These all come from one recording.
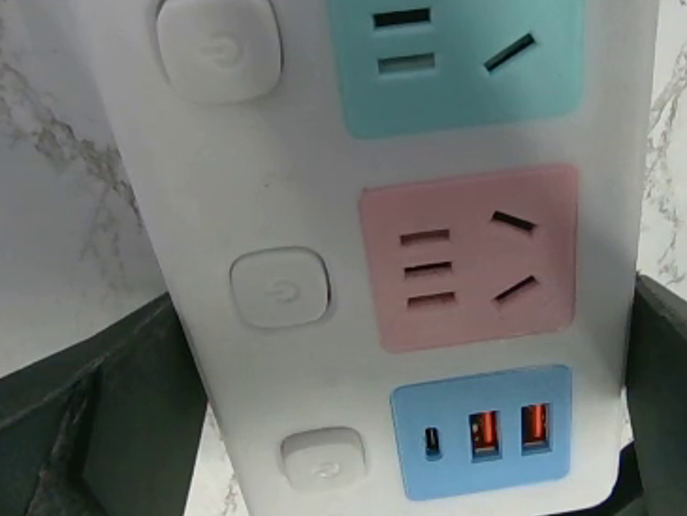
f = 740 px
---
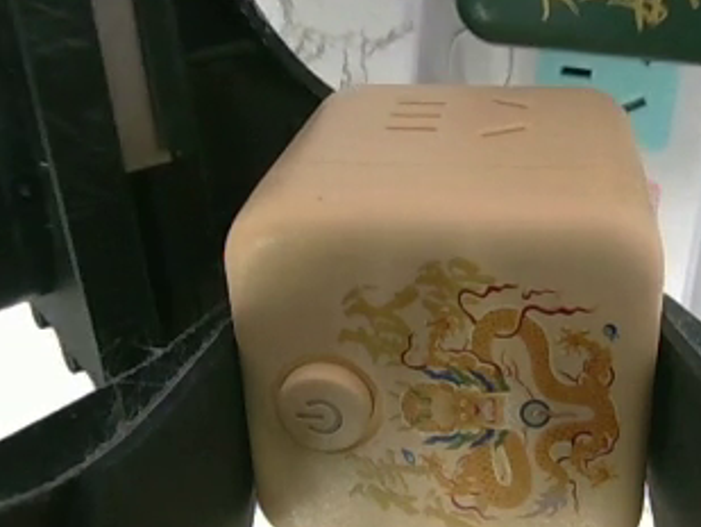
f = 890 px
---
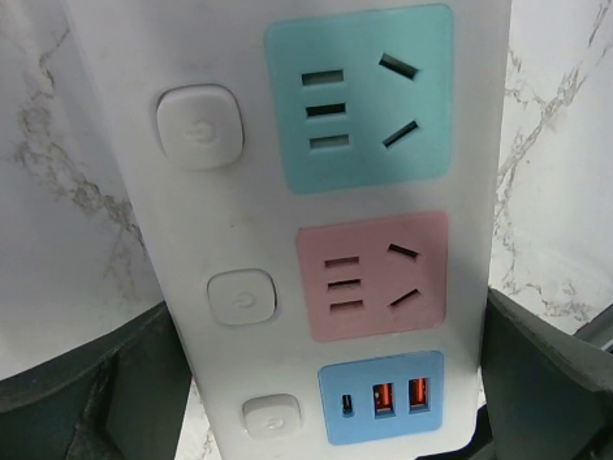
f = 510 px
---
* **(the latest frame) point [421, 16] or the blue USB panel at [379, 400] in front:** point [421, 16]
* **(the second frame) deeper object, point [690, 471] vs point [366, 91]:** point [366, 91]
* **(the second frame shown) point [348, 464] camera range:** 12.6 cm
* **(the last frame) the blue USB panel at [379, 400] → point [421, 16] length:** 9.8 cm
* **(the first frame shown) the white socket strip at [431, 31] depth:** 9.4 cm
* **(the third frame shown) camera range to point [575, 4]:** 17.7 cm
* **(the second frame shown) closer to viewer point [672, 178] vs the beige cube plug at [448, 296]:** the beige cube plug at [448, 296]
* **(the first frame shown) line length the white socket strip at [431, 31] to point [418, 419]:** 7.2 cm
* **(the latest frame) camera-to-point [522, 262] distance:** 23.1 cm
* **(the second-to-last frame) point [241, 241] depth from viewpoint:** 11.6 cm
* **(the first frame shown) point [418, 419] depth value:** 13.6 cm
